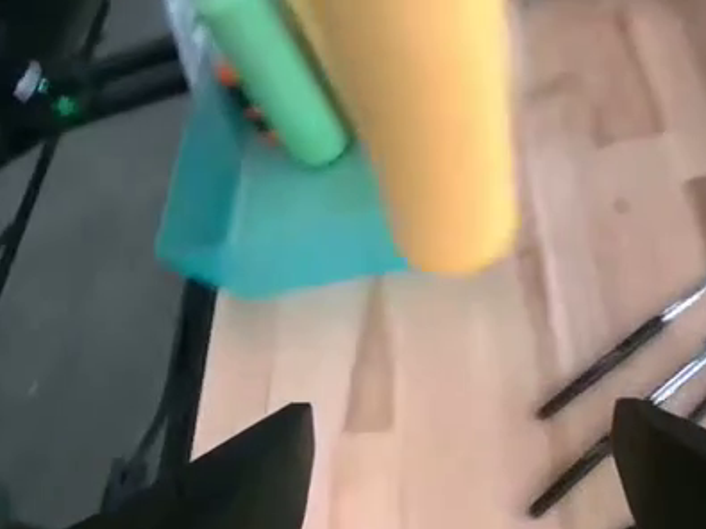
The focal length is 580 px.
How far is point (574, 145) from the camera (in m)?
0.38
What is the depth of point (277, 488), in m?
0.09
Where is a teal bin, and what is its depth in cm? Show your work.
Pixel: (254, 215)
Edges: (176, 167), (401, 269)
Size in the image = √((401 − 176)² + (269 − 167)²) = 247 px
Actual size ≈ 17.0 cm
Depth = focal length × actual size / size in the image = 580 × 17.0 / 247 = 39.9 cm
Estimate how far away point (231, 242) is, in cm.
43.2
